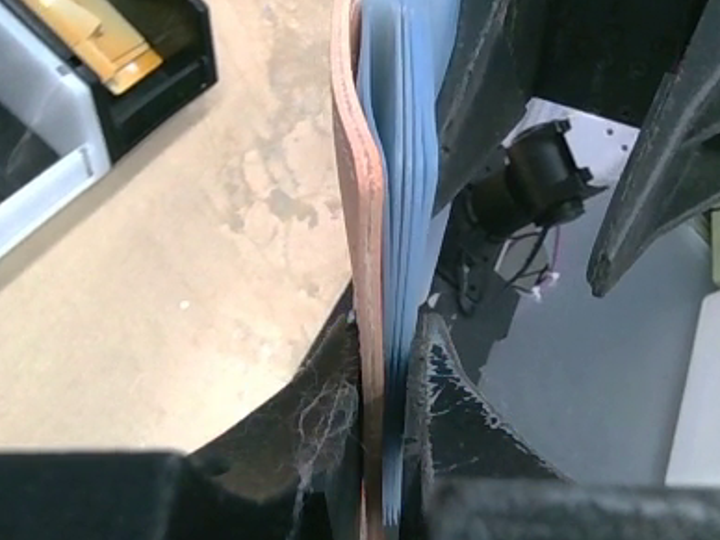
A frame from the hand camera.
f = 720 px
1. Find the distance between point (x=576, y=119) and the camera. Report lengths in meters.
0.603 m
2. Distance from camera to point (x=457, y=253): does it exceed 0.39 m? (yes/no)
yes
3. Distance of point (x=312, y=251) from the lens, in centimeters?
60.7 cm
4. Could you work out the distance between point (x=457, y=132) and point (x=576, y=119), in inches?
18.8 in
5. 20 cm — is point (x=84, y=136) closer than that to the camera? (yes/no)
no
